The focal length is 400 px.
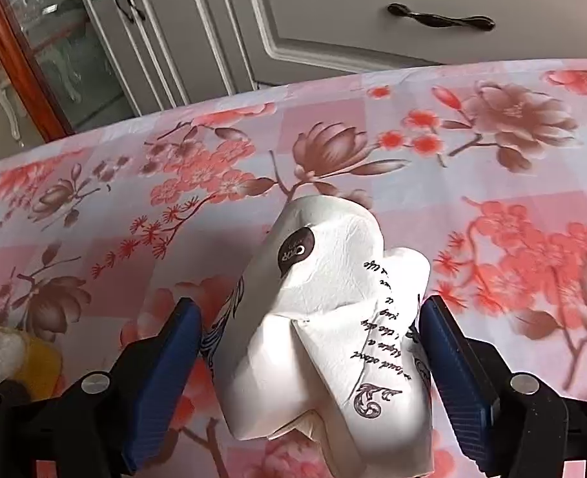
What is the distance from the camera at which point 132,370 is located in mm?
85

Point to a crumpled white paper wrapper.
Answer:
(329, 348)

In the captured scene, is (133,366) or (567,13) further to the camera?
(567,13)

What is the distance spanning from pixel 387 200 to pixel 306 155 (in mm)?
62

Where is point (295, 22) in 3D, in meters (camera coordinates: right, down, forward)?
(0.000, -0.312, 0.519)

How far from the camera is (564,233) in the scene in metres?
0.155

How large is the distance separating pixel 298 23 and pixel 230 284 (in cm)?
47.1

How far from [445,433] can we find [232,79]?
0.753 meters

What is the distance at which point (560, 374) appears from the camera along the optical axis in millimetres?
118

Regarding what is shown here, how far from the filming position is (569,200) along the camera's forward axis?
0.165 meters

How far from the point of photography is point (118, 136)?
313mm

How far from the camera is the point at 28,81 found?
3.417 feet

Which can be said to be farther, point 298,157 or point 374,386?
point 298,157

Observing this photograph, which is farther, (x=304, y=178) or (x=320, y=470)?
(x=304, y=178)

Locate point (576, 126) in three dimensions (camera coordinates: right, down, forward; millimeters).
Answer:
(177, -67, 196)

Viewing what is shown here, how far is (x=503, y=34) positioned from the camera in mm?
328

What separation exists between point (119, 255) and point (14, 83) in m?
1.280

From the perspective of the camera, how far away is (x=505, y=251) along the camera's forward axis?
0.158m
